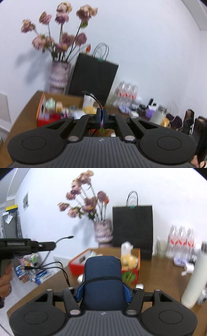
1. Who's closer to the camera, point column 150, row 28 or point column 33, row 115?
Point column 33, row 115
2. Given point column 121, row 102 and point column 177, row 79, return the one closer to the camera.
Point column 121, row 102
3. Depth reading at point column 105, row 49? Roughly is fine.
64 centimetres
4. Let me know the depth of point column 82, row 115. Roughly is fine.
44 centimetres
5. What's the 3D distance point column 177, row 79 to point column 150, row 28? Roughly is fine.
73 centimetres
